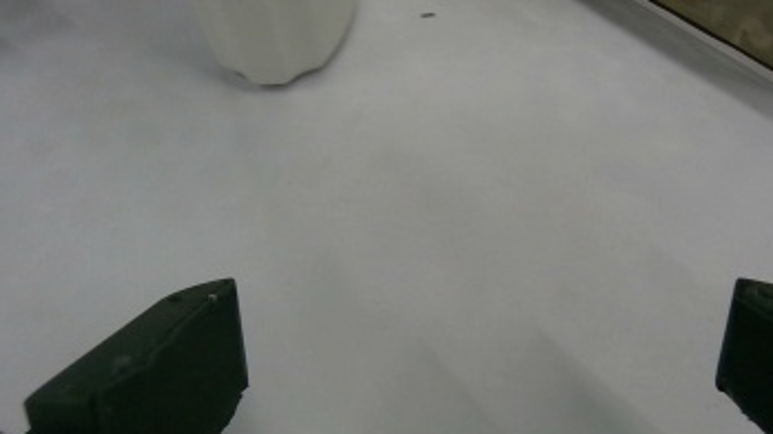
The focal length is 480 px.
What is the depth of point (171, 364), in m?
0.065
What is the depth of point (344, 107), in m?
0.175
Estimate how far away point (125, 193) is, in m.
0.158
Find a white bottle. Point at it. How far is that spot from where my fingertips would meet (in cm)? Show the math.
Where the fingertips would meet: pixel (475, 293), depth ≈ 11.2 cm
White bottle: pixel (273, 38), depth ≈ 16.3 cm
Forward = object depth - fingertip depth = 16.3 - 11.2 = 5.1 cm
Right of the fingertips ≈ -6.5 cm
Down from the fingertips ≈ -8.4 cm
Total distance = √(forward² + right² + down²) = √(5.1² + (-6.5)² + (-8.4)²) = 11.8 cm
